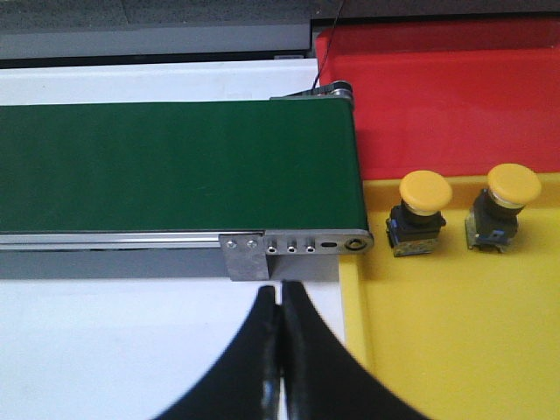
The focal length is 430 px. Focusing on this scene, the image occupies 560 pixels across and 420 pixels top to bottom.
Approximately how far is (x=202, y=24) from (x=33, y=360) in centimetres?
40.2

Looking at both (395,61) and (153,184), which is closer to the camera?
(153,184)

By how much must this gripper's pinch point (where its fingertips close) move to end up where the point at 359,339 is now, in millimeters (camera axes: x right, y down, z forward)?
(55, 66, 187)

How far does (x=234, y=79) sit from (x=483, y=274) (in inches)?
14.24

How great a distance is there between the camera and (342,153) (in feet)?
1.177

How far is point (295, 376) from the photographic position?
0.074 m

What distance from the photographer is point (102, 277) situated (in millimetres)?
377

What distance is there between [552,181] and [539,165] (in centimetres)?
4.9

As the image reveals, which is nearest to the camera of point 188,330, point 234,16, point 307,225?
point 307,225

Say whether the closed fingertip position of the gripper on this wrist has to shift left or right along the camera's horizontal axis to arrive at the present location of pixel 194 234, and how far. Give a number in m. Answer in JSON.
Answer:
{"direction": "left", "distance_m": 0.064}

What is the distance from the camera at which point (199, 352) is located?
333 mm

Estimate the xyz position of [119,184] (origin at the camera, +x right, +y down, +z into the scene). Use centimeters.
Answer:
(-12.7, -1.3, 34.8)

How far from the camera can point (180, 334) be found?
1.123ft

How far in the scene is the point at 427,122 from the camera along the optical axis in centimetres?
47.8

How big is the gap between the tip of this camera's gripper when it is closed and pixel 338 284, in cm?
25.5

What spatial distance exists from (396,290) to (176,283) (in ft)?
0.609

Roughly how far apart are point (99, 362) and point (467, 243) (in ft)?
1.042

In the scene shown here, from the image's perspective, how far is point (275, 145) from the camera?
14.48 inches

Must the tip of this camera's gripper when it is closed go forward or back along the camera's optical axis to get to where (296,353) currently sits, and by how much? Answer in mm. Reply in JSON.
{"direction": "back", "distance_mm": 36}

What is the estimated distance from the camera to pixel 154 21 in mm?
521

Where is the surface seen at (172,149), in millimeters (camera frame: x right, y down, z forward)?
(-90, -43, 370)

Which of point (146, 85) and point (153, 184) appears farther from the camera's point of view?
point (146, 85)

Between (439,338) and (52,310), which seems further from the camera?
(52,310)

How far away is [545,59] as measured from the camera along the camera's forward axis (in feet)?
1.766

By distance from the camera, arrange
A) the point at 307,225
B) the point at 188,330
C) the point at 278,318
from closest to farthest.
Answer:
the point at 278,318 < the point at 307,225 < the point at 188,330

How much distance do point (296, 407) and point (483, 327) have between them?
31.1 centimetres

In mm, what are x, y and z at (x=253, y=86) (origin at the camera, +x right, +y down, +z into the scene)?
(-30, -141, 535)
